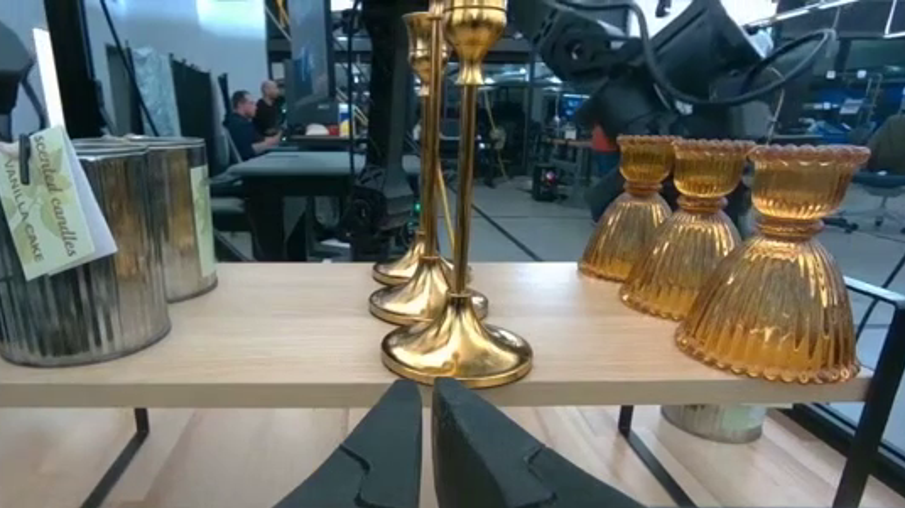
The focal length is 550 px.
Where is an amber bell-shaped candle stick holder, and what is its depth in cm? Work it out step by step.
Position in the image: (764, 328)
Edge pixels: (766, 377), (777, 146)
Span in the image = √((777 - 766)² + (377 - 146)²) = 231 px
Actual span ≈ 9.7 cm
Depth = focal length · actual span / span in the image = 550 · 9.7 / 231 = 23.1 cm
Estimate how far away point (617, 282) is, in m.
0.365
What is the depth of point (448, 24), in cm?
21.0
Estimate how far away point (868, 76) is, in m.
4.043
